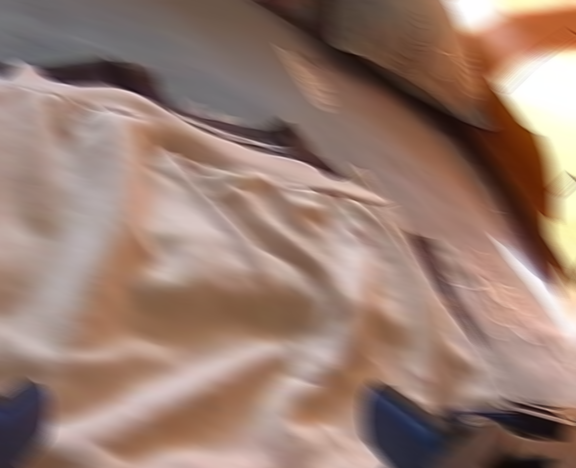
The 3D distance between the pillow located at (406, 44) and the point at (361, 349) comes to 74.5 cm.
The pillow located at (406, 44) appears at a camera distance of 88.7 cm.
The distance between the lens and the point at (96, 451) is 15.4 cm.
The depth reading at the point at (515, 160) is 101.3 cm.
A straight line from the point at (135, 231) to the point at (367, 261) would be 15.6 cm long.
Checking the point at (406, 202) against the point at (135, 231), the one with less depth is the point at (135, 231).
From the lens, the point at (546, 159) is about 96.7 cm away.
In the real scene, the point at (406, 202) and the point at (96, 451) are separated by 49.9 cm, point to point.
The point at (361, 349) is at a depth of 28.0 cm.
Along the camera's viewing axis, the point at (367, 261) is 32.8 cm out.
